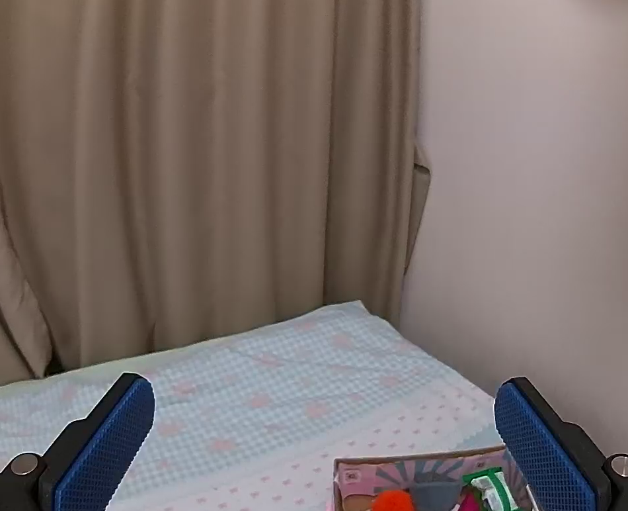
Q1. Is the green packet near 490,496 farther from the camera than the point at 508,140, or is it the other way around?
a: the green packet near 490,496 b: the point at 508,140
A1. b

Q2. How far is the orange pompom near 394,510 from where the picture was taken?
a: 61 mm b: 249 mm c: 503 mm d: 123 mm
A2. c

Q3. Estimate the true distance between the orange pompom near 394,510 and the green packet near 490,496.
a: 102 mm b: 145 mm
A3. b

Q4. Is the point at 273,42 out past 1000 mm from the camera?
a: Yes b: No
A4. b

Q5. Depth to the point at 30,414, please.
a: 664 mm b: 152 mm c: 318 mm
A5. a

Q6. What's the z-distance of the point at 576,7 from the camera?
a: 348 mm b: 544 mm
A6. b

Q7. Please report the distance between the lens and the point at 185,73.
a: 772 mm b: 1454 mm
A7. a

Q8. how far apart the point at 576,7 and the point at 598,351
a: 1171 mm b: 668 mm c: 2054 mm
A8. b

